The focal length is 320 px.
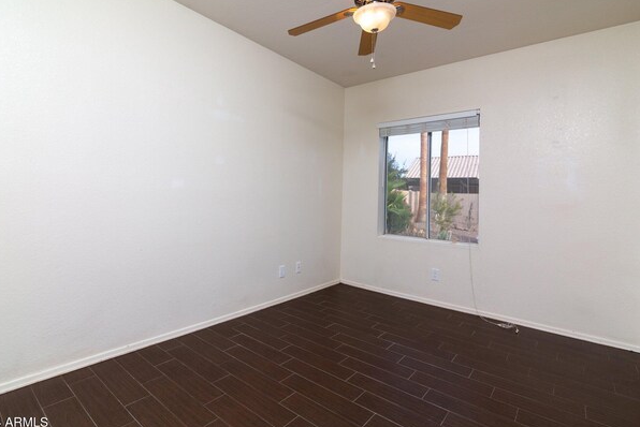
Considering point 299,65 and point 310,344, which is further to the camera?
point 299,65

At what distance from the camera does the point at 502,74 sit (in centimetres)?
317

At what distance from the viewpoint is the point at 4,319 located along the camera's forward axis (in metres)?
1.82

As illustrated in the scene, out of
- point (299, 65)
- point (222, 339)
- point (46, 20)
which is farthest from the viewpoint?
point (299, 65)

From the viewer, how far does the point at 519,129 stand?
3083 millimetres

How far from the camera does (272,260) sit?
11.2 ft

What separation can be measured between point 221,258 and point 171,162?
945 millimetres

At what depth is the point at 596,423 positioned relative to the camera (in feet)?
5.71

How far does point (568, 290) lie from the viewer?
287cm

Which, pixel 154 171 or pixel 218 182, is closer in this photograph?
pixel 154 171

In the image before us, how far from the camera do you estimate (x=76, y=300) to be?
2.08 m

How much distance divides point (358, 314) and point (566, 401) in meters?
1.69

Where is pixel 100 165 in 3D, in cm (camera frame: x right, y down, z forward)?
(-149, -32, 216)

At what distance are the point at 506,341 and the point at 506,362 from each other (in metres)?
0.40

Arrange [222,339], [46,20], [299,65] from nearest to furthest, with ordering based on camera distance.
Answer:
1. [46,20]
2. [222,339]
3. [299,65]

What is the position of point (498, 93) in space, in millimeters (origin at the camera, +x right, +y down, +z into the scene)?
(1751, -1175, 3187)

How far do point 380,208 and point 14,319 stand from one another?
346 centimetres

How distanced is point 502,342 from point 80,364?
3.15 m

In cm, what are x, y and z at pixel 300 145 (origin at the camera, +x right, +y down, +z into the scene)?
(-23, -78, 369)

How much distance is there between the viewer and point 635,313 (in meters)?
2.62

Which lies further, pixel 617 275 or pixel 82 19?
pixel 617 275

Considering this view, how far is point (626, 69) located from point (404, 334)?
2.82 m

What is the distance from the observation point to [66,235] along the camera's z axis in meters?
2.02
